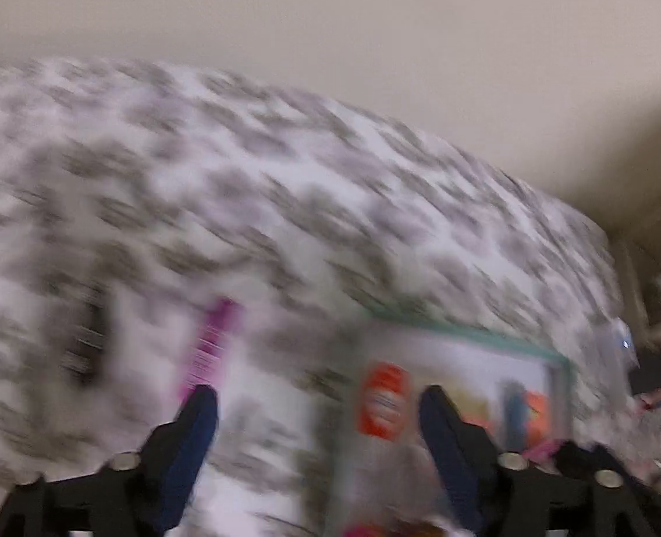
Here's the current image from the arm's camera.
<question>Is point (472, 250) farther from the camera than point (400, 327), or is it the other way around?</question>
<answer>Point (472, 250)</answer>
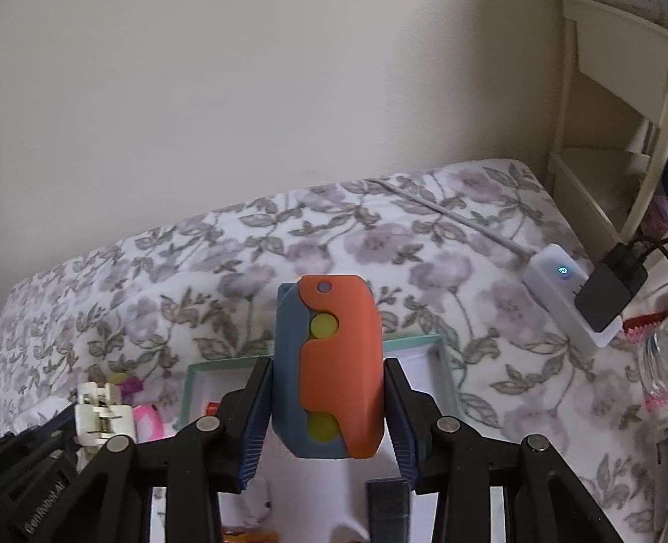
<question>Is point (502, 447) farther from the camera than point (243, 284), or is it the other way around?</question>
<answer>Point (243, 284)</answer>
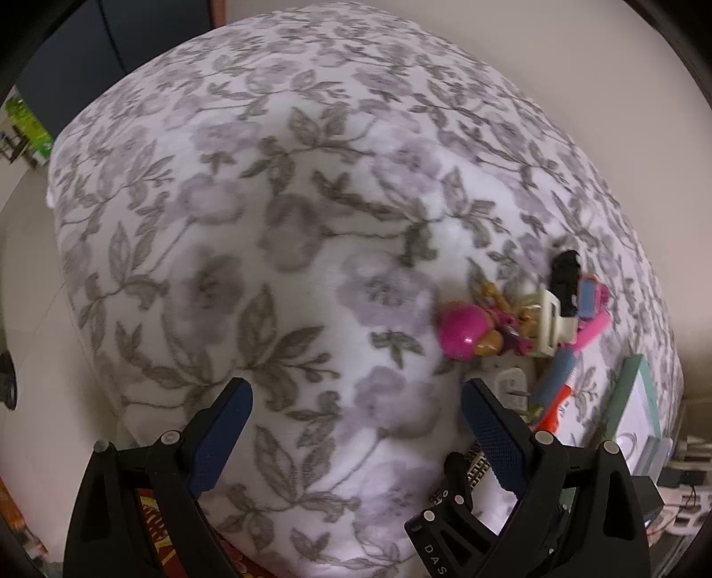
<question>Is point (257, 471) farther from the camera than point (415, 262), or is it the other way around?</question>
<answer>Point (415, 262)</answer>
